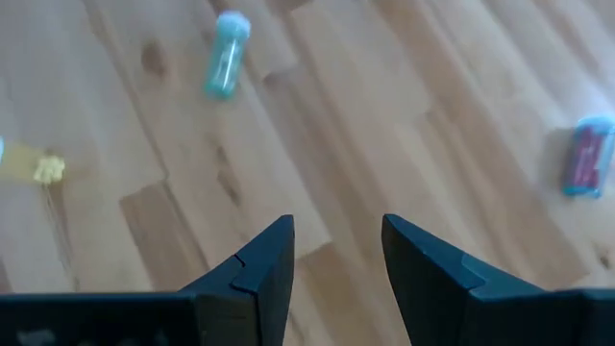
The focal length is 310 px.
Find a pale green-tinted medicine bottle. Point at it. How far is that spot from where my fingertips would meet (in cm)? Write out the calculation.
Where the fingertips would meet: at (344, 225), depth ≈ 10.9 cm
Pale green-tinted medicine bottle: at (233, 27), depth ≈ 24.7 cm
Ahead = object depth − fingertip depth = 24.7 − 10.9 = 13.8 cm
Right of the fingertips ≈ -7.4 cm
Down from the fingertips ≈ -13.4 cm
Total distance = √(ahead² + right² + down²) = √(13.8² + (-7.4)² + (-13.4)²) = 20.6 cm
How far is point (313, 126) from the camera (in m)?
0.25
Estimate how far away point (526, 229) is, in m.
0.25
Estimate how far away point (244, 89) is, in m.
0.26
